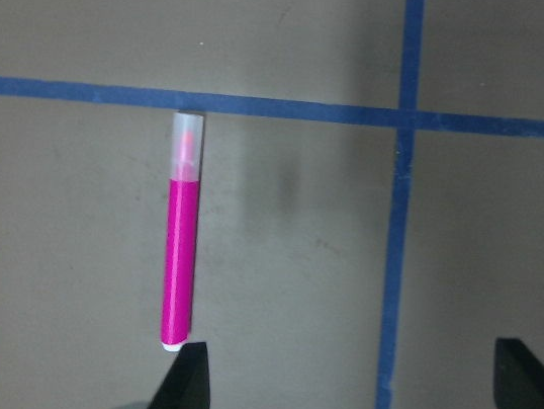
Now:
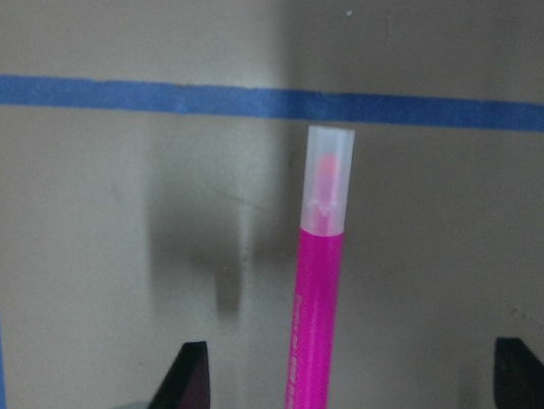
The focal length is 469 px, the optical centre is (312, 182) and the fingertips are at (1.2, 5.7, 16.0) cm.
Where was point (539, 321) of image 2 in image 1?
[335, 247]
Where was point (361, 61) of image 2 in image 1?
[209, 73]
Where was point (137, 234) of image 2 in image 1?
[69, 180]
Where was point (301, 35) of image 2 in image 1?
[172, 56]
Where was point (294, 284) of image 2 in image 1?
[167, 214]
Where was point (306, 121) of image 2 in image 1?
[176, 110]
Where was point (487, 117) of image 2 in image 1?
[293, 110]
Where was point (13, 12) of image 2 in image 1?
out of view
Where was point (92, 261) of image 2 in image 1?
[41, 197]
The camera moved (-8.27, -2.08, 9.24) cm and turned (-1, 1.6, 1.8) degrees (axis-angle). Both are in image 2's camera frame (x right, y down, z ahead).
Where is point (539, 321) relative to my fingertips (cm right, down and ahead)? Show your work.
Match in image 1: (335, 247)
Lens distortion: small
With the camera's turn undone = (335, 247) rotated by (1, -1.6, -1.8) degrees = (324, 238)
Shift in x = 324 - 539 = -215 px
Pixels from centre = 324 - 312 = 12 px
Depth = (focal length × move right - pixels from centre × move ahead) / shift = (469 × (-8.27) - 12 × 9.24) / (-215) = (-3878.63 - 110.88) / (-215) = -3989.51 / (-215) = 18.6 cm
Right of the camera = (x - centre x) × depth / focal length = (539 - 312) × 18.6 / 469 = 9.0 cm
Down from the camera = (y - centre y) × depth / focal length = (321 - 182) × 18.6 / 469 = 5.5 cm
Offset = (right, down, depth) - fingertips = (9.0, 5.5, 18.6) - (1.2, 5.7, 16.0) = (7.8, -0.2, 2.6) cm
Between the fingers? no
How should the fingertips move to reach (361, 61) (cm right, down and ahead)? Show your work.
Match in image 1: (209, 73)
Lens distortion: small
With the camera's turn undone = (209, 73) rotated by (1, -1.6, -1.8) degrees = (191, 67)
Shift in x = 191 - 361 = -170 px
Pixels from centre = 191 - 312 = -121 px
Depth = (focal length × move right - pixels from centre × move ahead) / shift = (469 × (-8.27) - (-121) × 9.24) / (-170) = (-3878.63 - (-1118.04)) / (-170) = -2760.59 / (-170) = 16.2 cm
Right of the camera = (x - centre x) × depth / focal length = (361 - 312) × 16.2 / 469 = 1.7 cm
Down from the camera = (y - centre y) × depth / focal length = (61 - 182) × 16.2 / 469 = -4.2 cm
Offset = (right, down, depth) - fingertips = (1.7, -4.2, 16.2) - (1.2, 5.7, 16.0) = (0.5, -9.9, 0.2) cm
Between the fingers? no
